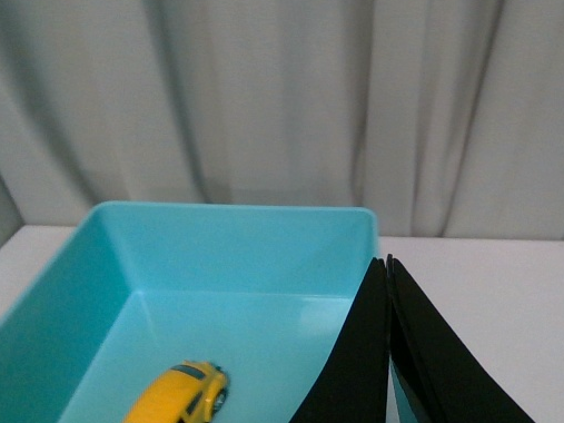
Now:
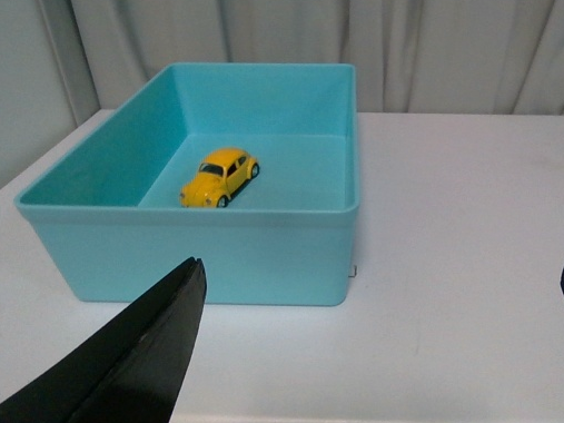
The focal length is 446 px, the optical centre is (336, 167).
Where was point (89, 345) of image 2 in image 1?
on the gripper
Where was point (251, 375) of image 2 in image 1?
out of view
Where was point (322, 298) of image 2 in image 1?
hidden
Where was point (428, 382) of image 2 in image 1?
out of view
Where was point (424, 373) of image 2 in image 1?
out of view
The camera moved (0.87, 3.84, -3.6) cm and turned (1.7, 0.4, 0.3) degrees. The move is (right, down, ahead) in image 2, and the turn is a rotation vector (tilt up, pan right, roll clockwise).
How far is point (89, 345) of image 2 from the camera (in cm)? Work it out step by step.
Same point in image 1: it moves with the camera, so can't triangulate
Estimated depth ~ 6.9 cm
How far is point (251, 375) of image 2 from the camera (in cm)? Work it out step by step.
Same point in image 1: out of view, so can't triangulate
Estimated depth ~ 32.1 cm
